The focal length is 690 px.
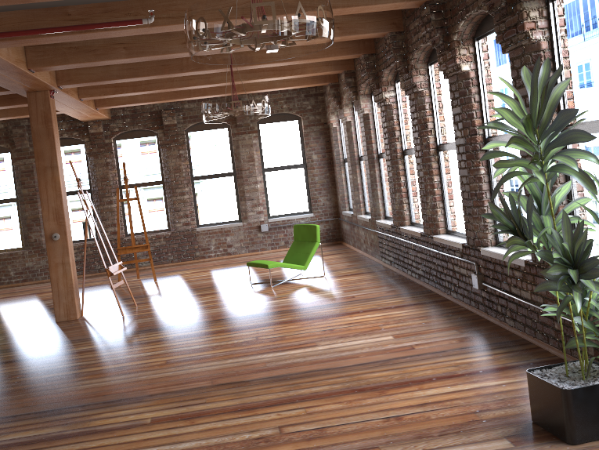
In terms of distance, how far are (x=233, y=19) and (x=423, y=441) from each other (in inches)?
103

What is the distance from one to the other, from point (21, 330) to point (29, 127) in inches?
235

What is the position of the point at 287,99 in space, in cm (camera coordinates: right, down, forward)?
(-24, -260, 1423)

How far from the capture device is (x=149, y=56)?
7800 mm

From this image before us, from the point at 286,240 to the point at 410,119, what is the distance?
231 inches

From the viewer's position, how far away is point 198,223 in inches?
566

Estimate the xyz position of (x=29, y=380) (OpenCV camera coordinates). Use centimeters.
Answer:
(-251, 144, 649)

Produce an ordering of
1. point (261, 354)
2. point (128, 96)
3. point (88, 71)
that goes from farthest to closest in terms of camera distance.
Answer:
point (128, 96) → point (88, 71) → point (261, 354)

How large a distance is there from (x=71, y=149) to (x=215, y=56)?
1085 centimetres

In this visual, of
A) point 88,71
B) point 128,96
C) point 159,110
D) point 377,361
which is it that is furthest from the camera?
point 159,110

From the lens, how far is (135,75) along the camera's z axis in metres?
9.19

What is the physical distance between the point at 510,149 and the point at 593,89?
4.68 feet

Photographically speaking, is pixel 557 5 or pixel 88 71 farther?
pixel 88 71

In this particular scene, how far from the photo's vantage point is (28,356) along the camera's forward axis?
7.49 m

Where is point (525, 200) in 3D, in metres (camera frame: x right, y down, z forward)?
(1.33, -0.15, 4.12)

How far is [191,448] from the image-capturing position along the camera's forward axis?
441cm

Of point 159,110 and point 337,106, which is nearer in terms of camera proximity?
point 337,106

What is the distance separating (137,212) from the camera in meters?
14.2

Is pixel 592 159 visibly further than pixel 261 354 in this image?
No

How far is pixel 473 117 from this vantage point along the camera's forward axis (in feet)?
21.8

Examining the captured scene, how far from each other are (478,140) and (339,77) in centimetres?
606

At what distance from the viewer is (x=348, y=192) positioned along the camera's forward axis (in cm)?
1399

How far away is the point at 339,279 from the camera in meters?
10.1
